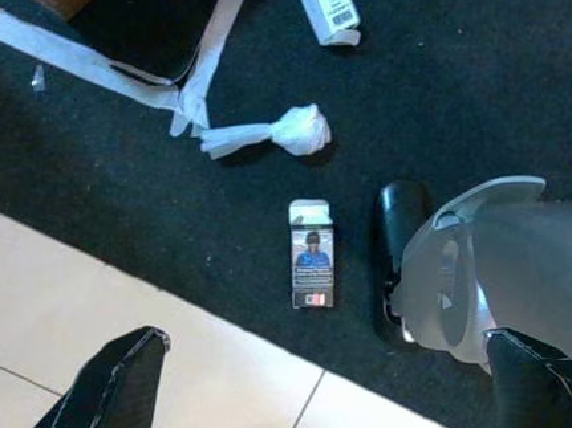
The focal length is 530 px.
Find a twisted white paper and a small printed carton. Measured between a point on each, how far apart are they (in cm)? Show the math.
Twisted white paper: pixel (295, 131), depth ≈ 57.1 cm
Small printed carton: pixel (313, 255), depth ≈ 60.0 cm
Offset across the image ≈ 13.3 cm
Depth offset = 60.0 − 57.1 = 2.9 cm
Distance = √(offset across the image² + depth offset²) = √(13.3² + 2.9²) = 13.6 cm
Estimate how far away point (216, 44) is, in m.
0.59
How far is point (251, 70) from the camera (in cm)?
59.0
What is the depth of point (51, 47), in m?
0.59
